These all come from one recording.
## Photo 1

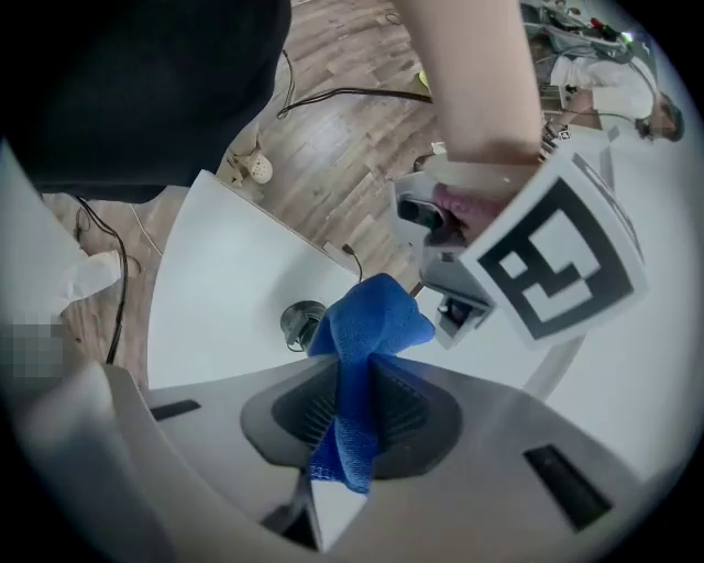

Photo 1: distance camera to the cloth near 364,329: 9.8 centimeters.
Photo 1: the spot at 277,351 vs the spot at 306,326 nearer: The spot at 306,326.
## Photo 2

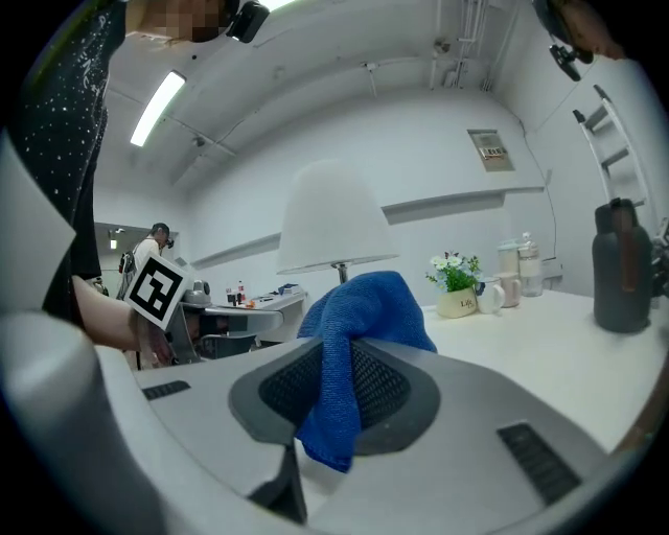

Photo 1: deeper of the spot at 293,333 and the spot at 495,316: The spot at 495,316.
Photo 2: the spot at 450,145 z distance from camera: 122.3 centimeters.
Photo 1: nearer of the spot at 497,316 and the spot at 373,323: The spot at 373,323.
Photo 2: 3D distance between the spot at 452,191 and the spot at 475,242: 56.4 centimeters.
